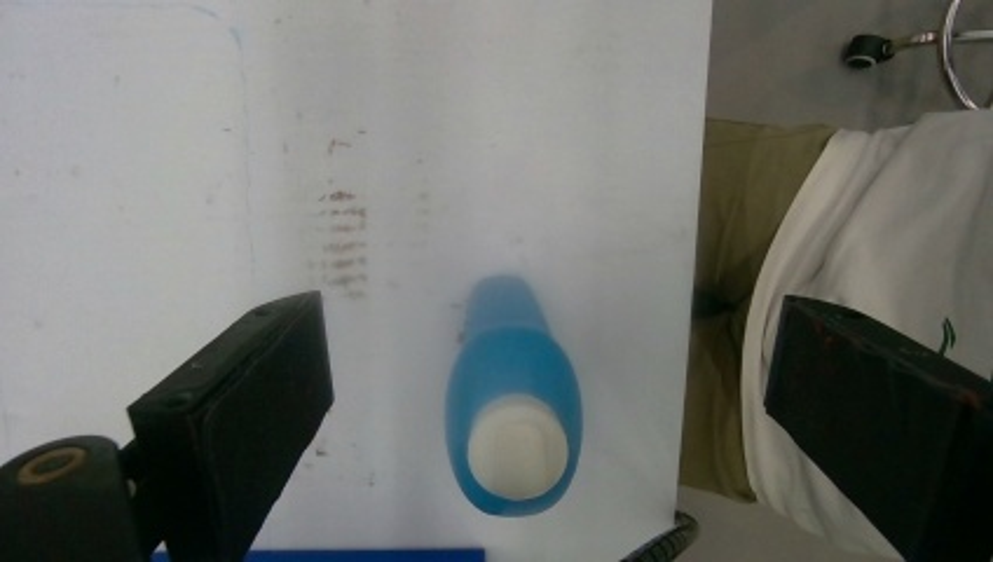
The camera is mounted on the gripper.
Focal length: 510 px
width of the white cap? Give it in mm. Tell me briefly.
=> The breadth of the white cap is about 32 mm.
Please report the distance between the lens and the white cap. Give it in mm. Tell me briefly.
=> Relative to the camera, the white cap sits at a depth of 156 mm.
